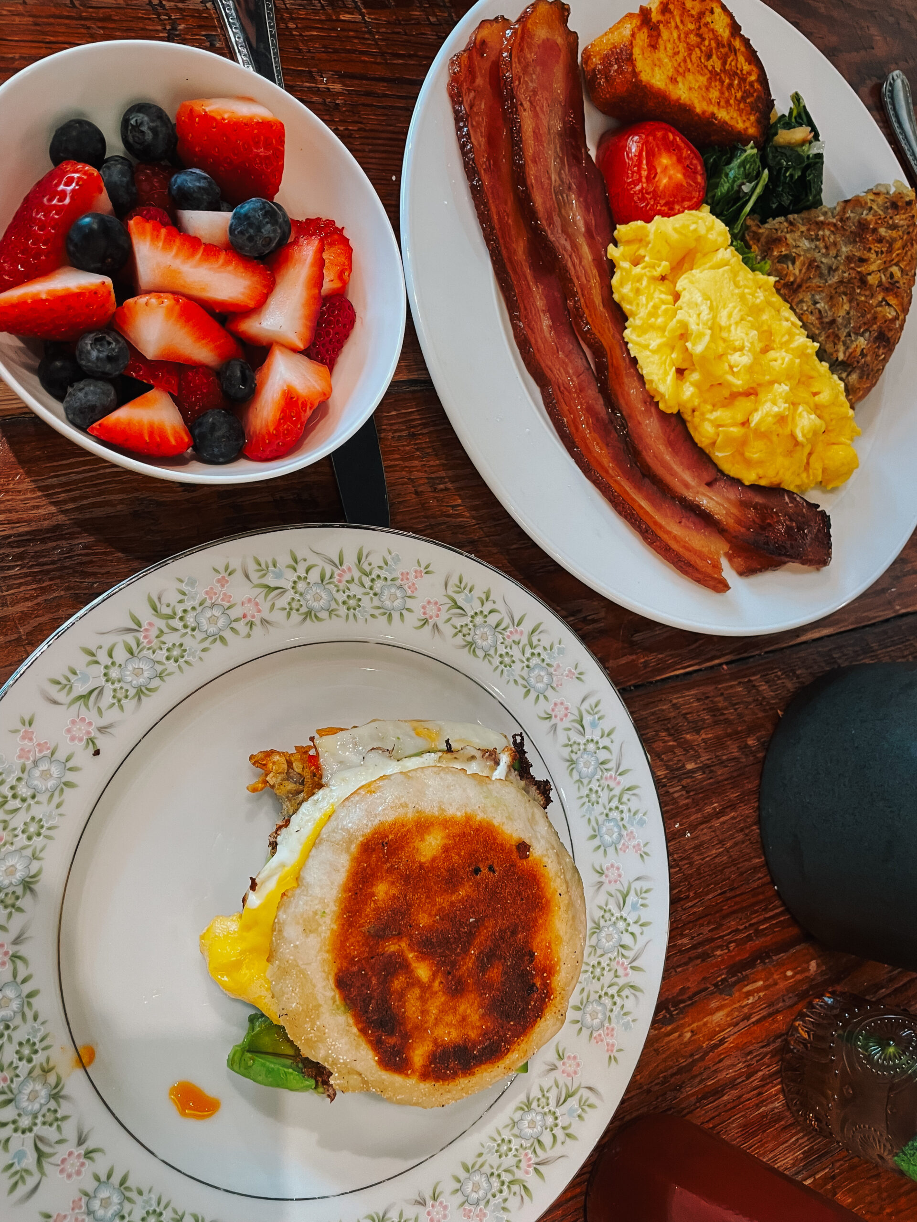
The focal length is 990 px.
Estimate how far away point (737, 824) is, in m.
0.393
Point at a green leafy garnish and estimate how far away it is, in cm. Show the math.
Pixel: (793, 166)
Opposite edges: (785, 215), (801, 95)
Size in the image = √((801 - 785)² + (215 - 95)²) = 121 px
Physical size ≈ 4.8 cm
Distance from the camera = focal length × physical size / size in the image = 990 × 4.8 / 121 = 39.3 cm
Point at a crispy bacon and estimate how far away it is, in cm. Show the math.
Pixel: (557, 330)
Opposite edges: (454, 57), (713, 589)
Size in the image = √((713 - 454)² + (589 - 57)²) = 592 px
Physical size ≈ 20.8 cm
Distance from the camera = focal length × physical size / size in the image = 990 × 20.8 / 592 = 34.8 cm
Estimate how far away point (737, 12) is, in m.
0.381
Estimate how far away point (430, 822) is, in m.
0.292
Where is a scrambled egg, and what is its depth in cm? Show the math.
Pixel: (730, 354)
Opposite edges: (630, 225), (830, 487)
Size in the image = √((830 - 630)² + (487 - 225)²) = 330 px
Physical size ≈ 12.3 cm
Distance from the camera = focal length × physical size / size in the image = 990 × 12.3 / 330 = 36.9 cm
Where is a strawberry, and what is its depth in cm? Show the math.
Pixel: (196, 268)
Opposite edges: (131, 242), (267, 295)
Size in the image = √((267 - 131)² + (295 - 242)²) = 146 px
Physical size ≈ 3.8 cm
Distance from the camera = focal length × physical size / size in the image = 990 × 3.8 / 146 = 25.8 cm
